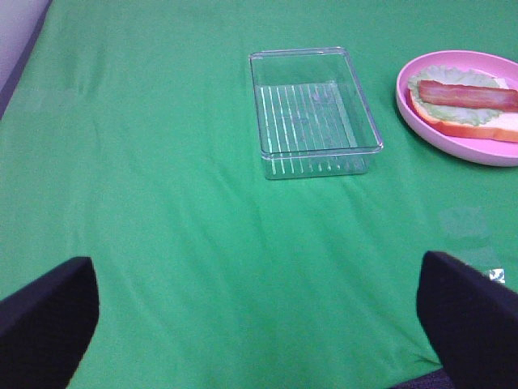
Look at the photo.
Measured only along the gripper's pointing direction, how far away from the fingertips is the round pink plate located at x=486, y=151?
326 millimeters
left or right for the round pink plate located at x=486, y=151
Right
